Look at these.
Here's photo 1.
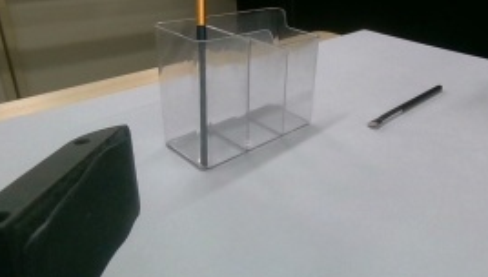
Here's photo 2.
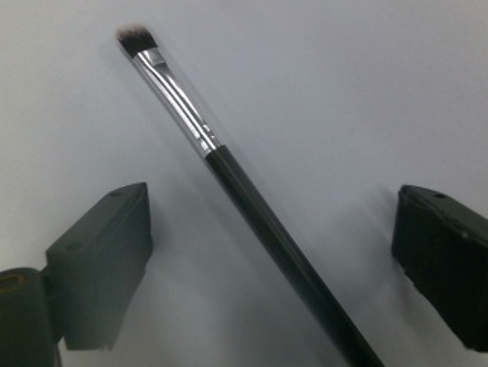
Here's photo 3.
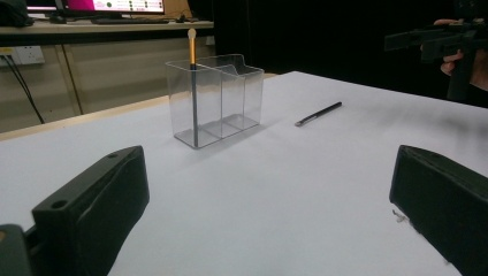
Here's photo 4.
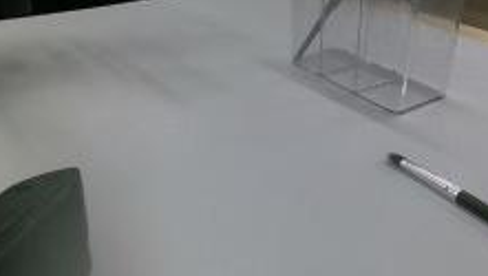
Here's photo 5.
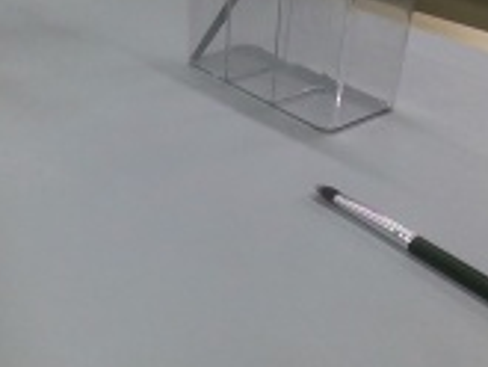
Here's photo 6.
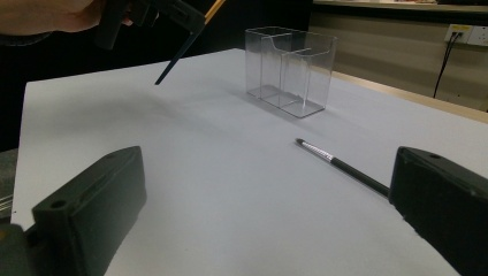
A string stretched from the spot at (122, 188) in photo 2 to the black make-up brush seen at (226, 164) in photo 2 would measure 3.2 centimeters.
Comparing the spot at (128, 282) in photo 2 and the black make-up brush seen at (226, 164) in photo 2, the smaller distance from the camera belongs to the spot at (128, 282) in photo 2.
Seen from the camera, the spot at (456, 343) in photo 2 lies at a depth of 9.9 centimeters.
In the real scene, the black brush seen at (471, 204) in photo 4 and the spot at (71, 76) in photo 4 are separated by 33.0 centimeters, point to point.
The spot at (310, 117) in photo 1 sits 36.9 centimeters from the camera.
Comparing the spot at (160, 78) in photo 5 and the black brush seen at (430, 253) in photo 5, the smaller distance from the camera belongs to the black brush seen at (430, 253) in photo 5.
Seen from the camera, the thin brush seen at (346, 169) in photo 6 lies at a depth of 24.5 centimeters.
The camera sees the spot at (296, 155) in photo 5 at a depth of 32.9 centimeters.
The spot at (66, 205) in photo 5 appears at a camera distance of 28.1 centimeters.
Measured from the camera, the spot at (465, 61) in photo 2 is 11.0 centimeters away.
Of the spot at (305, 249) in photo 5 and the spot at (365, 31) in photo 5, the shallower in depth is the spot at (305, 249) in photo 5.
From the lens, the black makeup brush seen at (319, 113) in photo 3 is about 43.5 centimeters away.
